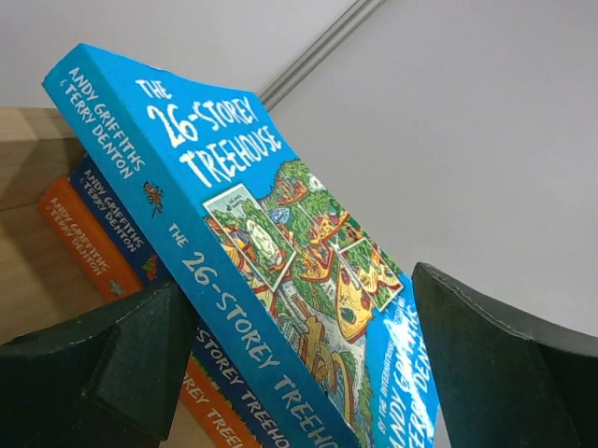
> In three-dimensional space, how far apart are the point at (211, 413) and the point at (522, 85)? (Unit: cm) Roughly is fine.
74 centimetres
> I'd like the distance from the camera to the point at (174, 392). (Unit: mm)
119 millimetres
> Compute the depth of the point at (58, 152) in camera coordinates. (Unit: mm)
137 millimetres
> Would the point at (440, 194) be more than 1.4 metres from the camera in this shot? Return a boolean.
False
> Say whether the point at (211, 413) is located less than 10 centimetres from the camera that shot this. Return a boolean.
False
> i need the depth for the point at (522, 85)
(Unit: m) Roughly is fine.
0.65 metres
